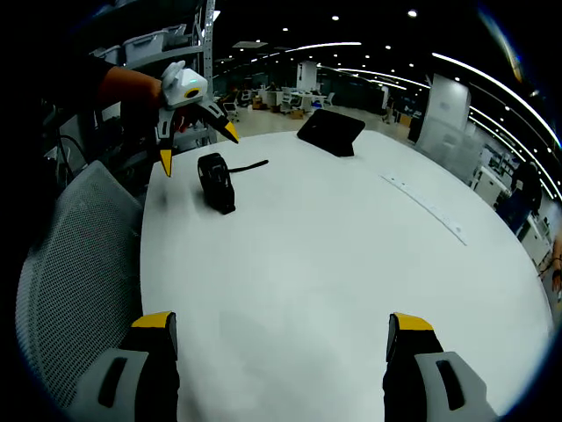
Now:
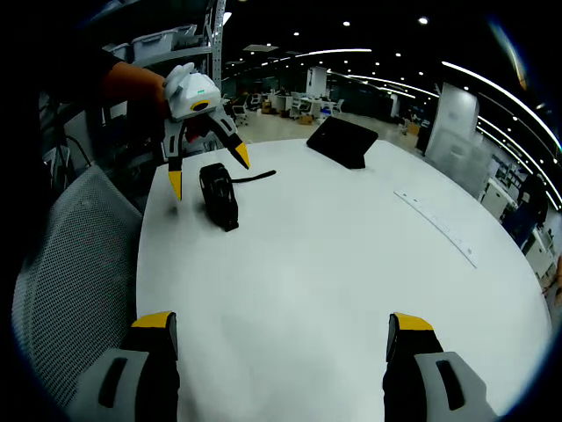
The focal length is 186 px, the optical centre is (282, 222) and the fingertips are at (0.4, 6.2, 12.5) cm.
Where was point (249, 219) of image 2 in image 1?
[245, 204]
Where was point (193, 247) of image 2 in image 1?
[193, 232]
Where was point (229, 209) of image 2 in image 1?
[226, 193]
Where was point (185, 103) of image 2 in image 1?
[180, 90]
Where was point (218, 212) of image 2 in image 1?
[215, 197]
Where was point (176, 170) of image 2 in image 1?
[167, 149]
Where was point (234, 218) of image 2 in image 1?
[231, 202]
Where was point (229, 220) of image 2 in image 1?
[227, 204]
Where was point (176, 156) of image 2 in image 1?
[168, 138]
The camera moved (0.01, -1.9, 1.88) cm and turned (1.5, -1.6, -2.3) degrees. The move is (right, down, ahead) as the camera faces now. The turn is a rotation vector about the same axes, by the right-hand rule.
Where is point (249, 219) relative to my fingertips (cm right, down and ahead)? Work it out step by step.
In image 1: (245, 204)
Lens distortion: too large to triangulate
Depth ≈ 29.9 cm
Right of the camera = (x − centre x) × depth / focal length = (249 − 282) × 29.9 / 186 = -5.3 cm
Down from the camera = (y − centre y) × depth / focal length = (219 − 222) × 29.9 / 186 = -0.5 cm
Offset = (right, down, depth) − fingertips = (-5.3, -0.5, 29.9) − (0.4, 6.2, 12.5) = (-5.7, -6.7, 17.4) cm
If I closed now, would that point be between the fingertips? no
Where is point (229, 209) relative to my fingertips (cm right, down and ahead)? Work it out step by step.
In image 1: (226, 193)
Lens distortion: too large to triangulate
Depth ≈ 27.9 cm
Right of the camera ≈ -8.2 cm
Down from the camera ≈ -2.0 cm
Offset = (right, down, depth) − fingertips = (-8.2, -2.0, 27.9) − (0.4, 6.2, 12.5) = (-8.6, -8.2, 15.4) cm
If I closed now, would that point be between the fingertips? no
